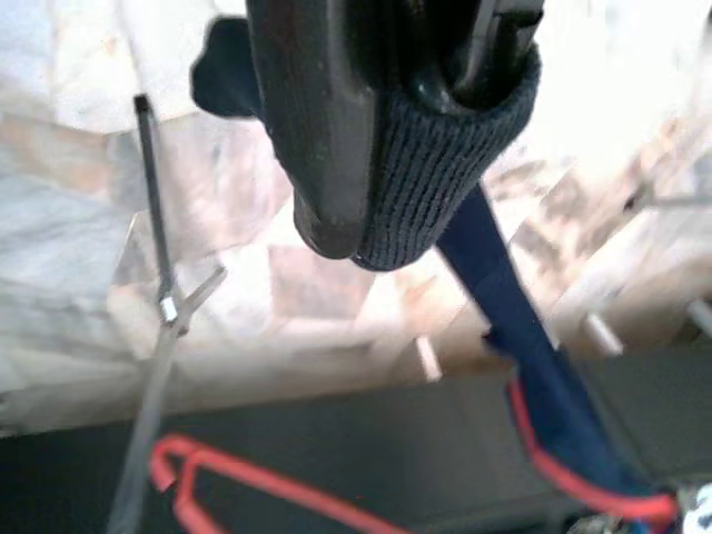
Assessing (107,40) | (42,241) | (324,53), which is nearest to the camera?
(324,53)

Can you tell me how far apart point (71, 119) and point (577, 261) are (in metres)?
1.28

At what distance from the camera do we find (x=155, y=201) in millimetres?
719

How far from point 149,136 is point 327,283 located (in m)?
0.55

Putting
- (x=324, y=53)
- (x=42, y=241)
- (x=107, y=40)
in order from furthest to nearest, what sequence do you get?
(x=42, y=241) > (x=107, y=40) > (x=324, y=53)

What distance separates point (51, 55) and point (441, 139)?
0.86 m

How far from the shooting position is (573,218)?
1161 millimetres

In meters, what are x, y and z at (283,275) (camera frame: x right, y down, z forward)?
(-0.181, 0.006, 1.101)

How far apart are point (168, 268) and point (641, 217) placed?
1.21m

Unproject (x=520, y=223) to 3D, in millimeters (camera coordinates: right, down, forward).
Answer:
(420, -128, 1135)

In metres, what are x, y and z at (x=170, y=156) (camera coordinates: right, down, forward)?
(-0.352, -0.221, 0.838)

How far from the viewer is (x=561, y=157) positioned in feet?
3.33

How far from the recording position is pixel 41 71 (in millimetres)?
712

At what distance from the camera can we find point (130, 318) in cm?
110.5

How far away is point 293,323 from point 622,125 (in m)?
0.94

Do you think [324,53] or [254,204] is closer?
[324,53]

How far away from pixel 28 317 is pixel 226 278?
1.548 feet

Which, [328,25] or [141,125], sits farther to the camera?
[141,125]

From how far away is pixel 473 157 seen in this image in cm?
6.9

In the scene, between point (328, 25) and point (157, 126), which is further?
point (157, 126)

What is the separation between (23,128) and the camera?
76.9cm

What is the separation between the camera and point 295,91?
0.07 m

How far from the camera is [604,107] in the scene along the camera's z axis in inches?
37.14
